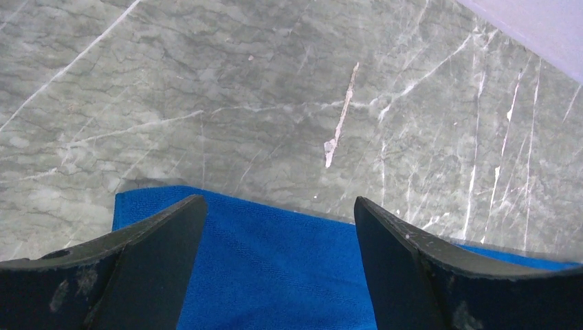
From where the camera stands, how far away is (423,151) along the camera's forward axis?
31.2 cm

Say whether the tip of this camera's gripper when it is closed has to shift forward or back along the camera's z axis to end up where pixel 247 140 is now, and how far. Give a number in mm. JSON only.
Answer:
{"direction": "forward", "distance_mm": 97}

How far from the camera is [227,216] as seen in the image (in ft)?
0.79

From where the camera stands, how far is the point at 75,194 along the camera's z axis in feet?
0.67

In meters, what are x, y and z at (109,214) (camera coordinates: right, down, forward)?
(-0.130, 0.034, 0.212)

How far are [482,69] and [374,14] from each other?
0.16m

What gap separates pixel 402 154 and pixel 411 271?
0.787 feet

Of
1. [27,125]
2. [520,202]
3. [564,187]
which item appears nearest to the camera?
[27,125]

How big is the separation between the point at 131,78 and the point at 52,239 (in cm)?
12.4

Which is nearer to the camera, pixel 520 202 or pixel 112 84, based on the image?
pixel 112 84

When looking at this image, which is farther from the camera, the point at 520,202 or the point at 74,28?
the point at 520,202

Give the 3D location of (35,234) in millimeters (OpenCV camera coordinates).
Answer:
(-171, 46, 197)

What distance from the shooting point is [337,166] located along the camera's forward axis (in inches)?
10.88

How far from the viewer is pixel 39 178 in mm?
197

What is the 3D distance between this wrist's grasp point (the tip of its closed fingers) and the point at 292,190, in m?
0.11

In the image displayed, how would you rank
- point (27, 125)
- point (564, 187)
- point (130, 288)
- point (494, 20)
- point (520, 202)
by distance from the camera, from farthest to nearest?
point (564, 187) > point (520, 202) > point (494, 20) > point (27, 125) > point (130, 288)

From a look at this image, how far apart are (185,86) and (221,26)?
0.190 ft

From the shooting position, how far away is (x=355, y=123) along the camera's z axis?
28.2 centimetres

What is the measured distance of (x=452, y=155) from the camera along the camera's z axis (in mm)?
327

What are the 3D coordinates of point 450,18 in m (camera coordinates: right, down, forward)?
(0.176, -0.163, 0.323)

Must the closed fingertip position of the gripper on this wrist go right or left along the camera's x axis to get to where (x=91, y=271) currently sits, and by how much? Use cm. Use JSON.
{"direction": "left", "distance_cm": 3.9}

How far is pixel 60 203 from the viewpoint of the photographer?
0.20m

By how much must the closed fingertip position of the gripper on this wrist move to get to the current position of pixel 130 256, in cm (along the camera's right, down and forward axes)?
(-3.9, 0.7, -6.7)

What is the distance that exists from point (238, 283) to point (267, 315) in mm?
38

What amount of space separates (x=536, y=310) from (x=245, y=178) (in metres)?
0.21

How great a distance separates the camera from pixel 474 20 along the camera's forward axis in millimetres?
335

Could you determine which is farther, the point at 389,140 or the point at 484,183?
the point at 484,183
